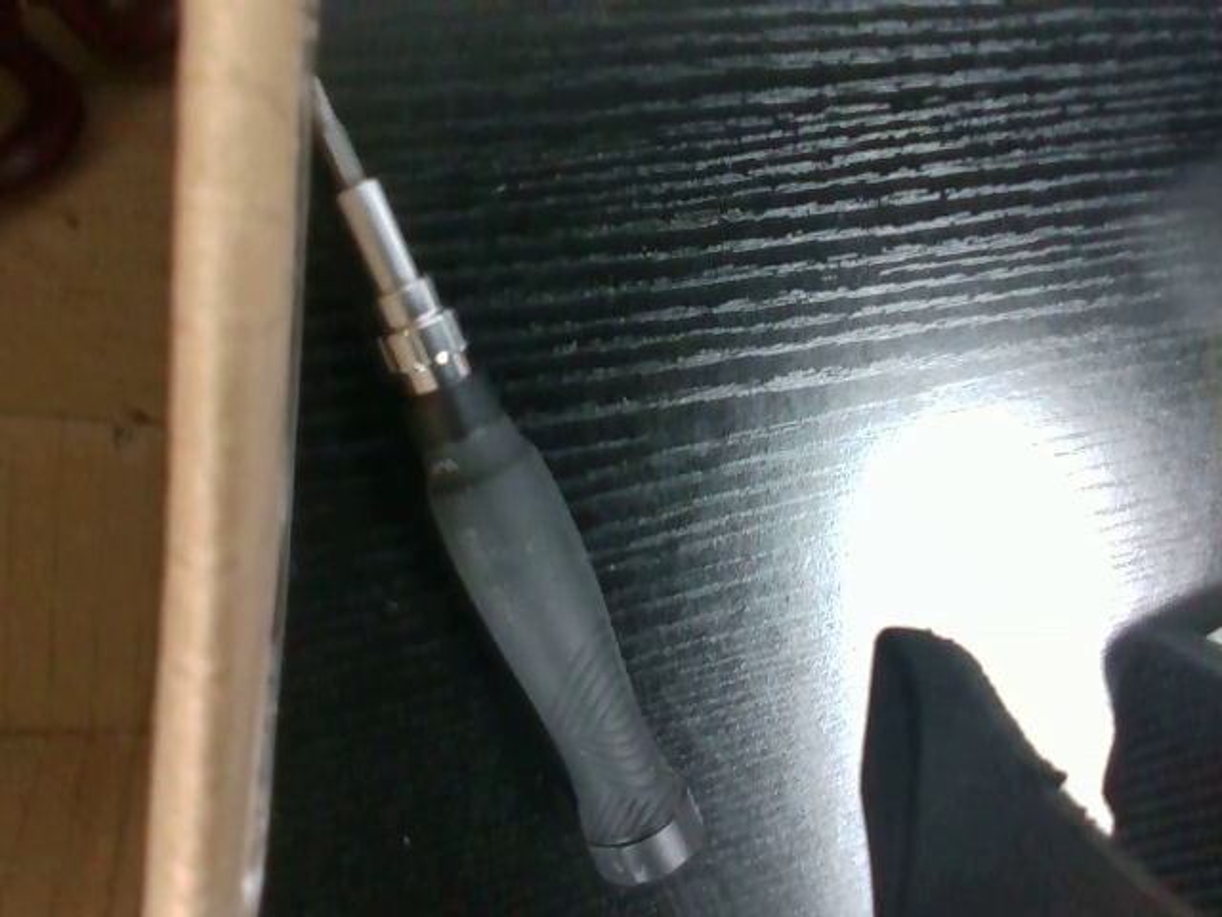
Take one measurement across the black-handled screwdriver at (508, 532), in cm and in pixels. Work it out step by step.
True span ≈ 14.4 cm
Edges: (315, 101), (663, 876)
Span in pixels = √((663 − 315)² + (876 − 101)²) = 850 px
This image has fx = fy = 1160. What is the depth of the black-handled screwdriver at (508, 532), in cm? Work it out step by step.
Depth = focal length × true span / span in pixels = 1160 × 14.4 / 850 = 19.7 cm
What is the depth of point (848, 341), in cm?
22.2
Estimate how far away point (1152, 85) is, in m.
0.232
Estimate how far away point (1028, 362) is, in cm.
23.4
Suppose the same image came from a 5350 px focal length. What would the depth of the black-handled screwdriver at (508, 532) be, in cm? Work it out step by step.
Depth = focal length × true span / span in pixels = 5350 × 14.4 / 850 = 90.6 cm
